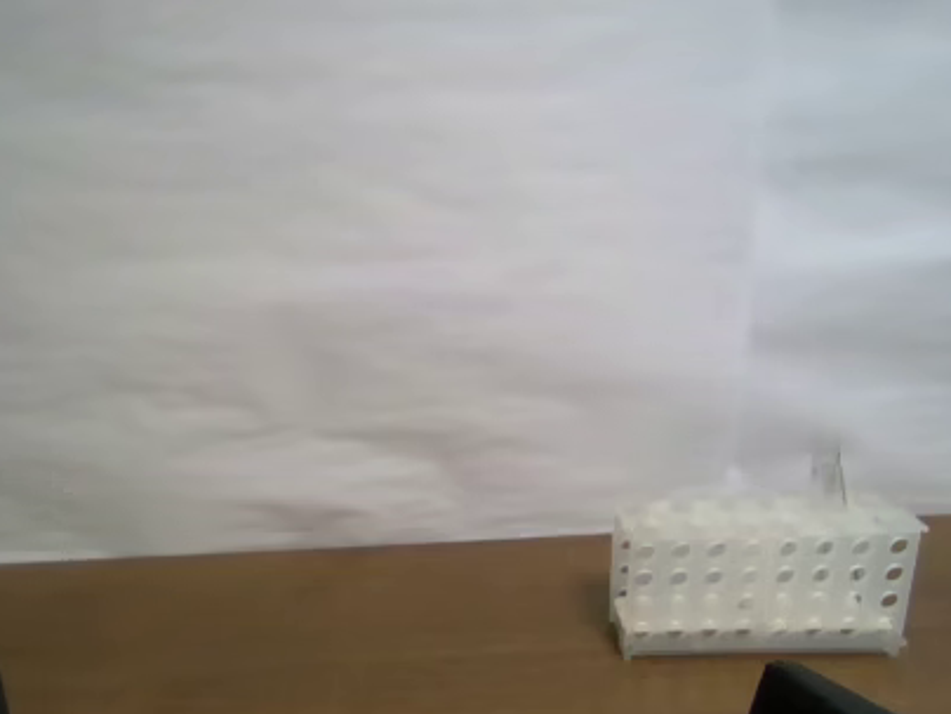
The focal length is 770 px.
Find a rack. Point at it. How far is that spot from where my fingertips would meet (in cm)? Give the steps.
Where the fingertips would meet: at (373, 708), depth ≈ 9.6 cm
Rack: at (766, 578), depth ≈ 48.5 cm
Forward = object depth − fingertip depth = 48.5 − 9.6 = 38.9 cm
Right of the fingertips ≈ 25.2 cm
Down from the fingertips ≈ 6.1 cm
Total distance = √(forward² + right² + down²) = √(38.9² + 25.2² + 6.1²) = 46.7 cm
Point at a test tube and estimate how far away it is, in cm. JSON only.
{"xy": [834, 474], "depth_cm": 66.3}
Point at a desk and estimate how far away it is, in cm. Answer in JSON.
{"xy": [227, 686], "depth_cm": 50.9}
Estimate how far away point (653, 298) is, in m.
0.62
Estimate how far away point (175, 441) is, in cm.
67.1
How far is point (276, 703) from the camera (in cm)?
48.9
